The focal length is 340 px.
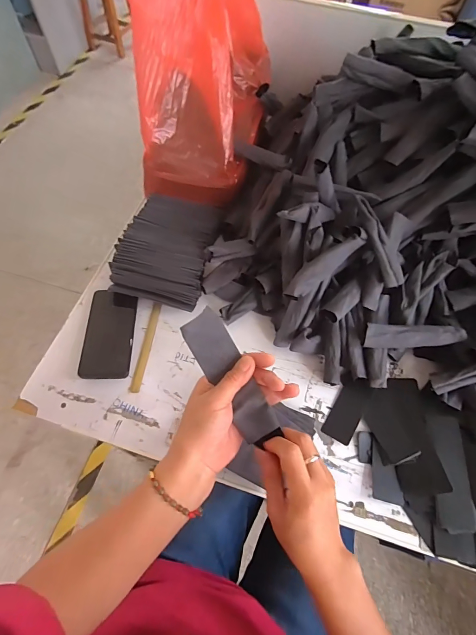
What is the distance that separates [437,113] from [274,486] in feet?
1.947

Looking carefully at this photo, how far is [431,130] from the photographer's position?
539mm

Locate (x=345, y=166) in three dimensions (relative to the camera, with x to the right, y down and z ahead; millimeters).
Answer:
(188, -263, 597)

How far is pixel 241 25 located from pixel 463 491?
2.809ft

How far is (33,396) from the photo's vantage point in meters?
0.531

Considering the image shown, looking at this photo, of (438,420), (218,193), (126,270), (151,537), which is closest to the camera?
(151,537)

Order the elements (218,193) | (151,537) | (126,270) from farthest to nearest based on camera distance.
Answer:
(218,193) > (126,270) > (151,537)

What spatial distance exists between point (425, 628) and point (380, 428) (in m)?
0.959

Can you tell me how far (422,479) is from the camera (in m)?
0.489

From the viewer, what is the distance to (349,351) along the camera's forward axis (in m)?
0.546

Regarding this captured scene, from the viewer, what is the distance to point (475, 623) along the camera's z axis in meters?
1.035

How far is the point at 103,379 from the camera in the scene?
550 mm

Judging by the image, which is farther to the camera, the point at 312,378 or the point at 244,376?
the point at 312,378

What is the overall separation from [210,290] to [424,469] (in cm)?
43.1

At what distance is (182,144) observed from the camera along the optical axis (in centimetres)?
61.9

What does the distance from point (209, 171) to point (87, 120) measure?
194.4cm

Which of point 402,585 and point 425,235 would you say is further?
point 402,585

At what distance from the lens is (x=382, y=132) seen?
574 mm

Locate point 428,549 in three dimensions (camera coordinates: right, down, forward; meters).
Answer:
(0.258, 0.315, 0.463)

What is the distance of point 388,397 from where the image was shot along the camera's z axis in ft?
1.804

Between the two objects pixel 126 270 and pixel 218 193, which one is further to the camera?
pixel 218 193

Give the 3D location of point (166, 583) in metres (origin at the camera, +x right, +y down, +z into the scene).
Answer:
(-0.085, 0.318, 0.408)

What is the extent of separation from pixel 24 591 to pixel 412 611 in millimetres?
1214
